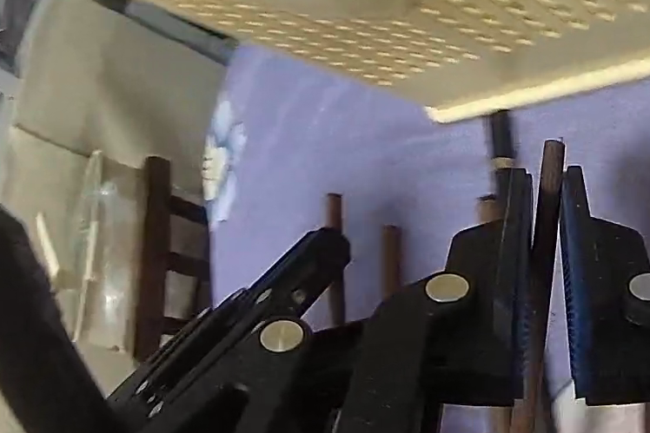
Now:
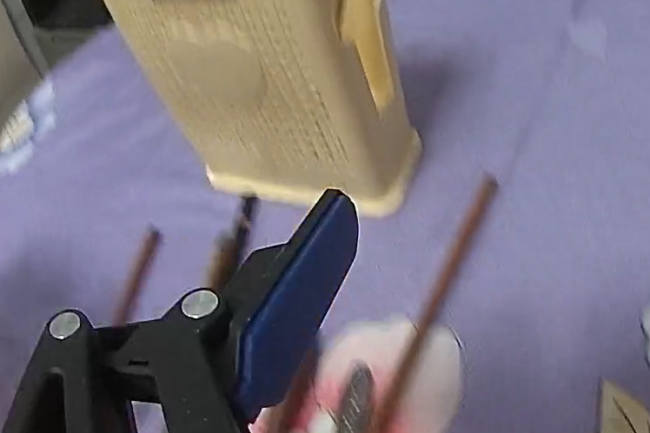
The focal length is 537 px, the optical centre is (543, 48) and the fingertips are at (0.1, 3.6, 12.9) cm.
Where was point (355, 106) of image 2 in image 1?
out of view
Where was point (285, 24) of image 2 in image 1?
out of view
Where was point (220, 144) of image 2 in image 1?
[418, 72]
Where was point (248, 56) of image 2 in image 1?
out of view
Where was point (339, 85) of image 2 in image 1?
out of view
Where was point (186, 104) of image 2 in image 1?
[328, 47]
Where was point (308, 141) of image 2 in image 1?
out of view
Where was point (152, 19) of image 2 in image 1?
out of view
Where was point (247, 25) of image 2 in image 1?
out of view
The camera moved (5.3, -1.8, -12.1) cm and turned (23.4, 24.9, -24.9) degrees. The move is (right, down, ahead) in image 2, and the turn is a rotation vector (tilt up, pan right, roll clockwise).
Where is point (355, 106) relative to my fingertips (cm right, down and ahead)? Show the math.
Same point in image 1: out of view, so can't triangulate
Estimated depth ~ 22.4 cm
Right of the camera ~ -8.2 cm
Down from the camera ~ 2.5 cm
From the fingertips = (right, down, depth) - fingertips = (-8.2, 2.5, 22.4) - (0.1, 3.6, 12.9) = (-8.3, -1.1, 9.5) cm
Would the fingertips close on that exact spot? no
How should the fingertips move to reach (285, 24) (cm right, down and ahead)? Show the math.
Same point in image 1: out of view, so can't triangulate
Estimated depth ~ 18.8 cm
Right of the camera ~ -9.9 cm
Down from the camera ~ -0.9 cm
From the fingertips = (right, down, depth) - fingertips = (-9.9, -0.9, 18.8) - (0.1, 3.6, 12.9) = (-10.0, -4.5, 5.9) cm
Would the fingertips close on that exact spot? no
